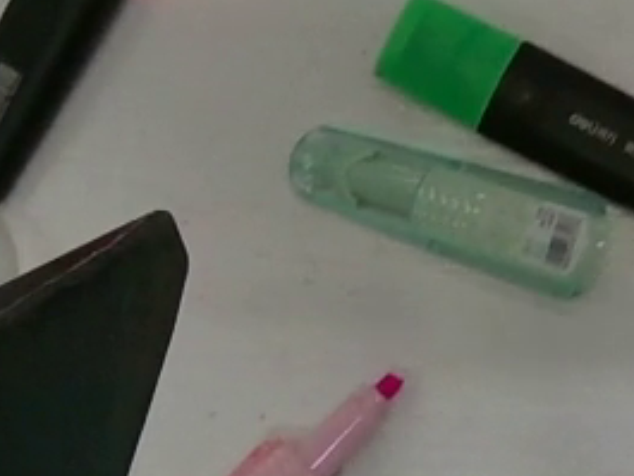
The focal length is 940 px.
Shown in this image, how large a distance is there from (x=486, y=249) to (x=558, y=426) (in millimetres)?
50

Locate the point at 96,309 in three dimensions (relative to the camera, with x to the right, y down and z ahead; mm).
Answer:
(-27, 9, 127)

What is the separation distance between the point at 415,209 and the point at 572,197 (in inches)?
1.59

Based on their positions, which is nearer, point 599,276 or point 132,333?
point 132,333

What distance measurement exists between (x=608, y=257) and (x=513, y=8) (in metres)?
0.072

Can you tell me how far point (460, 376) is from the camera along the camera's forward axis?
0.818 feet

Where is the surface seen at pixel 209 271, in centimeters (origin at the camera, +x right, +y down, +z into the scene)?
(-2.9, 0.9, 26.9)

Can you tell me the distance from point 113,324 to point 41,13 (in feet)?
0.531

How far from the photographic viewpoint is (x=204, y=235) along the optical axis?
27.0 cm

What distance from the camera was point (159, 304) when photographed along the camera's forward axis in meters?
0.150

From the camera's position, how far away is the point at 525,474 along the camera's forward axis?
0.244 metres

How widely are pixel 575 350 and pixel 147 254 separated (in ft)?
0.447

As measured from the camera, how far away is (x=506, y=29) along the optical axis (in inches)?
9.73

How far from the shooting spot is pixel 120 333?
0.136 m

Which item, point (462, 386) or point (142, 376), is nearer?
point (142, 376)

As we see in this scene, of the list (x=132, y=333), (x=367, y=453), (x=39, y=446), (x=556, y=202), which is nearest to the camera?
(x=39, y=446)

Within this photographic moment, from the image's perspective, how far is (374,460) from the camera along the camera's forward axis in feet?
0.838

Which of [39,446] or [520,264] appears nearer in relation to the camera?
[39,446]

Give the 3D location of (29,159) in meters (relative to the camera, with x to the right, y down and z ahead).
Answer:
(-0.081, -0.023, 0.285)

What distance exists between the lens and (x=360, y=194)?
0.248 m

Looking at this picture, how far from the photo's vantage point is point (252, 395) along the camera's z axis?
0.870ft

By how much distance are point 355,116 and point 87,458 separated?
0.493 ft

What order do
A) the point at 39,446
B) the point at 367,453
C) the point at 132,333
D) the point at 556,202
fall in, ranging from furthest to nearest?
the point at 367,453 > the point at 556,202 > the point at 132,333 > the point at 39,446
